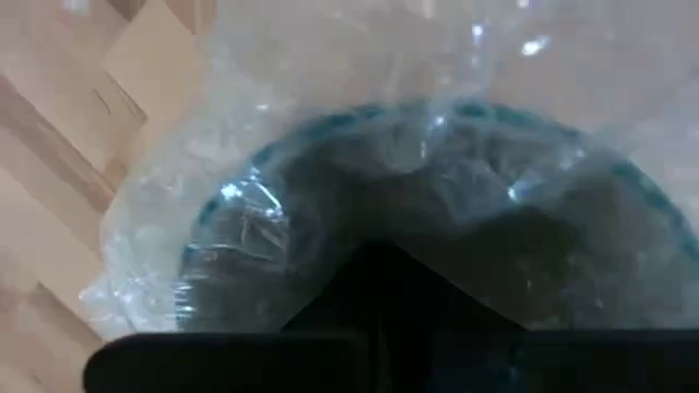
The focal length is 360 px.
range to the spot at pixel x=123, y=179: 165 millimetres
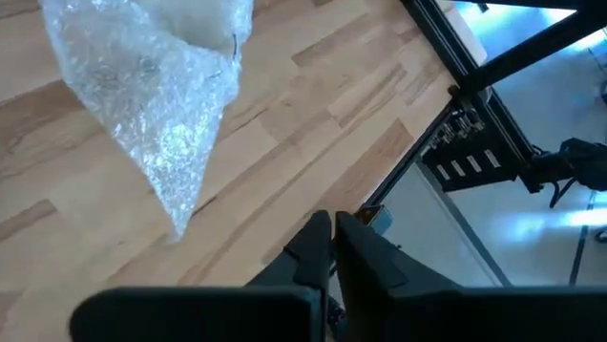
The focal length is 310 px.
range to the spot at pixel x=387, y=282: 60 millimetres
